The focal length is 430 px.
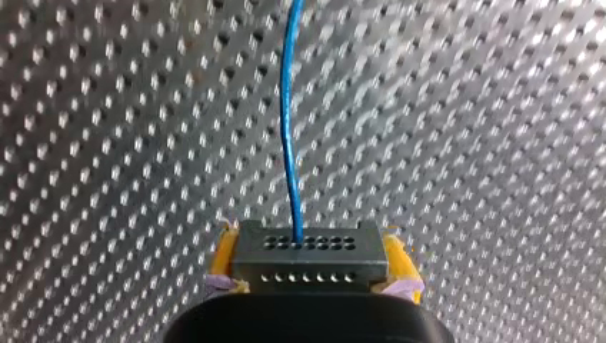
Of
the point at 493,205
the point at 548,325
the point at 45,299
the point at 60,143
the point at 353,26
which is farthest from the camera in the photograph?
the point at 548,325

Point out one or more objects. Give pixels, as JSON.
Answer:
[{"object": "connector", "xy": [309, 250]}, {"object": "blue cable", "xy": [287, 143]}]

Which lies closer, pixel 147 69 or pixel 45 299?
pixel 147 69

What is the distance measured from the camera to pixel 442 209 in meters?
0.307

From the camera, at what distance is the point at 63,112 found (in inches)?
10.12

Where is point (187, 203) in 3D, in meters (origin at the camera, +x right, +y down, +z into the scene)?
(-0.080, 0.014, 0.296)

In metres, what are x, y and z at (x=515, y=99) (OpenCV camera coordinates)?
(0.131, -0.053, 0.270)

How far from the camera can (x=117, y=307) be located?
340mm

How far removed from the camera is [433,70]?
0.846ft

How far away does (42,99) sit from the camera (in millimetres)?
252

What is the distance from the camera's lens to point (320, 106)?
264mm

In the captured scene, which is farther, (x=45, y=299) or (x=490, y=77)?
(x=45, y=299)

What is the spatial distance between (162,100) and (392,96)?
139 mm

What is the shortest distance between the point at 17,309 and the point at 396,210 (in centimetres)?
29.8

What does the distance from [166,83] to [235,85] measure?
0.130 feet

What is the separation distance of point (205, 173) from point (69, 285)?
144mm

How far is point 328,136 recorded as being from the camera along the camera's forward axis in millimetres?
273

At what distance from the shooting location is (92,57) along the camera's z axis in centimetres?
24.2
